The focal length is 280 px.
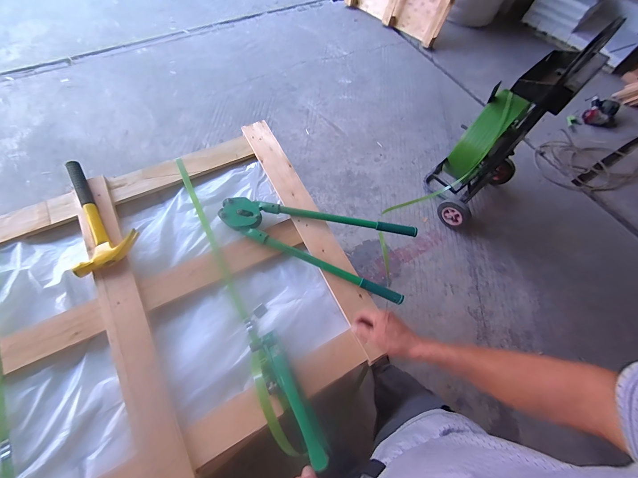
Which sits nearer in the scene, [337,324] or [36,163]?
[337,324]

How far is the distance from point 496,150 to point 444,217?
1.541 ft

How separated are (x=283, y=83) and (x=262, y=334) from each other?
2.43m

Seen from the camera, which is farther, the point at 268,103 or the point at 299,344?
the point at 268,103

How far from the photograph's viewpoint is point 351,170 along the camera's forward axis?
1.93m

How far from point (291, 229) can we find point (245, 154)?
0.28 meters

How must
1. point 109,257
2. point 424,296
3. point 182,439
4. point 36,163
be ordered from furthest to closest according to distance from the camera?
point 36,163 → point 424,296 → point 109,257 → point 182,439

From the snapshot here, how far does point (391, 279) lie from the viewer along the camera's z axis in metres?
1.56

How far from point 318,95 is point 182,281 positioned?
2.15m

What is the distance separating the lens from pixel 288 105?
2.28m

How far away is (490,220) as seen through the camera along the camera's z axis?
75.88 inches

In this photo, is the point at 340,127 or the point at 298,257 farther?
the point at 340,127

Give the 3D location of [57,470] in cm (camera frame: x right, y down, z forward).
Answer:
(-49.6, 44.0, 53.2)

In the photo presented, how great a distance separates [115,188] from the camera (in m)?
0.76

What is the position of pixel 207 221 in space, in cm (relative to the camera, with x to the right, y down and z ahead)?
(-29.6, -4.7, 74.5)

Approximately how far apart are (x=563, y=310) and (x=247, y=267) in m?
1.99

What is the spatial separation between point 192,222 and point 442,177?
54.24 inches

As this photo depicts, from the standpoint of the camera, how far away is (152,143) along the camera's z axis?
1908 millimetres

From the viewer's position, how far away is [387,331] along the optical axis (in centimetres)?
51.2

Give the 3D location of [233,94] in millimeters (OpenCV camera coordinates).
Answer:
(-708, -1197, 2310)

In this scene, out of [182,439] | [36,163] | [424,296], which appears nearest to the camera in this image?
[182,439]

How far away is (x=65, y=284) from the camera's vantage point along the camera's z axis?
0.66m

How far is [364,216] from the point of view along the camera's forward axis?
1.74 m
